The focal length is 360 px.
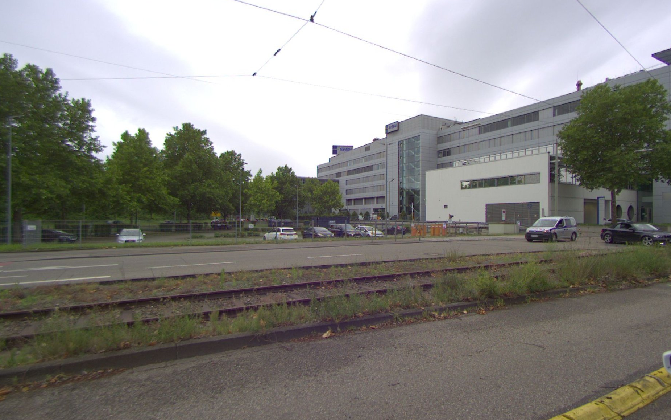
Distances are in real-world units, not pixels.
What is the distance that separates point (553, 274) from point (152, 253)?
14.6m

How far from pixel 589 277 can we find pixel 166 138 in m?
60.9

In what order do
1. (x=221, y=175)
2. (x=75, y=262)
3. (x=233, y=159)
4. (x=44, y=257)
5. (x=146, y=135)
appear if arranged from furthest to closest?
(x=233, y=159) → (x=221, y=175) → (x=146, y=135) → (x=44, y=257) → (x=75, y=262)

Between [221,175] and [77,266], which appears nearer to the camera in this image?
[77,266]

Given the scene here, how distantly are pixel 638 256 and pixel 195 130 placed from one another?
6246 centimetres

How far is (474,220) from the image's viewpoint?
4978 cm

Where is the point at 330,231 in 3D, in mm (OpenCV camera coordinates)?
(-376, 1391, 24194)

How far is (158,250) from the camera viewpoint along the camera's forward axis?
16.5 metres

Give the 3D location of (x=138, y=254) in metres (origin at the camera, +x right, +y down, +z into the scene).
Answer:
(-8.30, 1.80, 14.98)

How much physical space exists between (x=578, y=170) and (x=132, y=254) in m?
49.3

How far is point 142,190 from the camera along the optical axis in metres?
45.8

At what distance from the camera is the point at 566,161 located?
45.8 m

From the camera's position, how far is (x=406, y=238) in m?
24.7

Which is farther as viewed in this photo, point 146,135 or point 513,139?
point 513,139

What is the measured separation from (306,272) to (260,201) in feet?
176

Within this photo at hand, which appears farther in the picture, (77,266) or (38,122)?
(38,122)

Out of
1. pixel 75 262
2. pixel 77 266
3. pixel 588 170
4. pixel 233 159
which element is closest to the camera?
pixel 77 266

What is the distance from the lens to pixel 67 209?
259ft

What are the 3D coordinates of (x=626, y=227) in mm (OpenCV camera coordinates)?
(17734, 1042, 21811)

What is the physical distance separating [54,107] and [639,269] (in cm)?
4309

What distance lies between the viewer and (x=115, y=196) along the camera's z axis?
139ft

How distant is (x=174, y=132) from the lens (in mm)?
60133

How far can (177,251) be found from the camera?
16.4m
